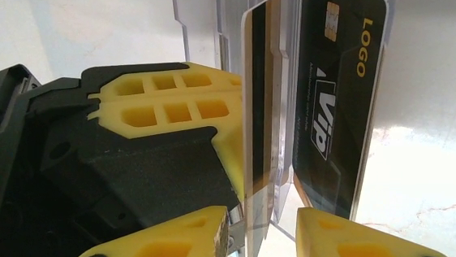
On which side should I place a label so it sits over the black card seen at (x=337, y=98), left or right? -> Right.
Which side of the edge-on card seen at (x=258, y=122), left or right in the camera view, faces away from the black card seen at (x=337, y=98)? -> Left.
